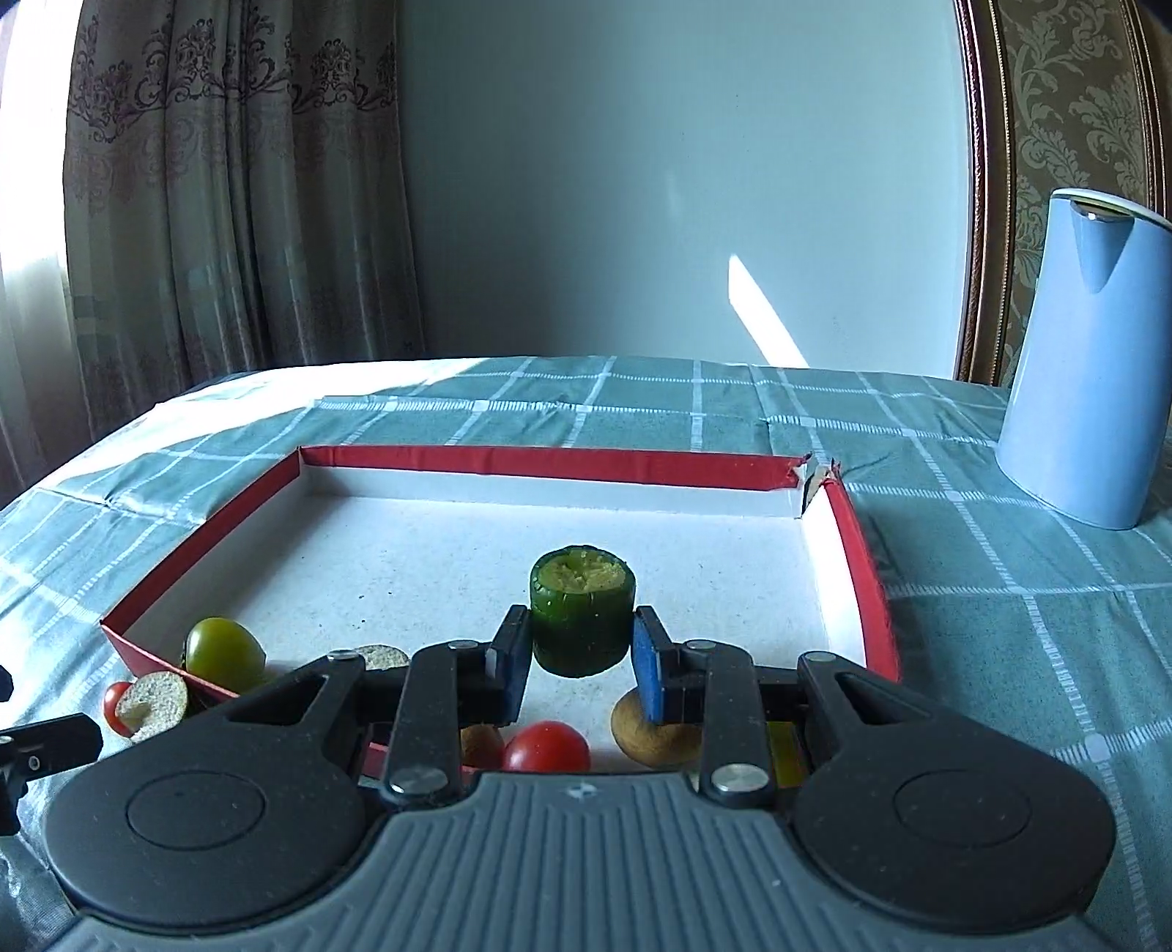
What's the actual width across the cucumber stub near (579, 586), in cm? About 2.5 centimeters
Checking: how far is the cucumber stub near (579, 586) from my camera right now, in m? About 0.129 meters
